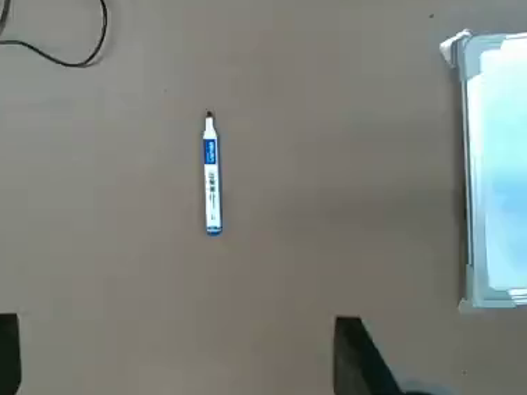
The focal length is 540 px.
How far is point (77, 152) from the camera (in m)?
0.614
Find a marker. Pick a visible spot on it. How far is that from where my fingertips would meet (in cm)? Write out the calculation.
Where the fingertips would meet: pixel (179, 324), depth ≈ 15.6 cm
Marker: pixel (210, 171), depth ≈ 60.0 cm
Forward = object depth - fingertip depth = 60.0 - 15.6 = 44.4 cm
Right of the fingertips ≈ 1.1 cm
Down from the fingertips ≈ -2.6 cm
Straight-line distance = √(forward² + right² + down²) = √(44.4² + 1.1² + (-2.6)²) = 44.5 cm
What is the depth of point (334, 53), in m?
0.588
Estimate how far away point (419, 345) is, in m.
0.609
